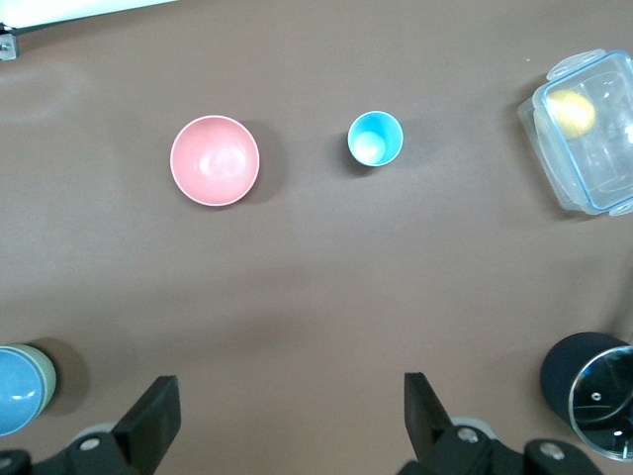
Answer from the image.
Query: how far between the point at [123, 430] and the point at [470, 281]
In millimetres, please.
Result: 595
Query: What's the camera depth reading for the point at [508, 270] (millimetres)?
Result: 621
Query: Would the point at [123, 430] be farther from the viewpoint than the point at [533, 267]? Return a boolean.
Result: False
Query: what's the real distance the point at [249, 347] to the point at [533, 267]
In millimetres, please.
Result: 486
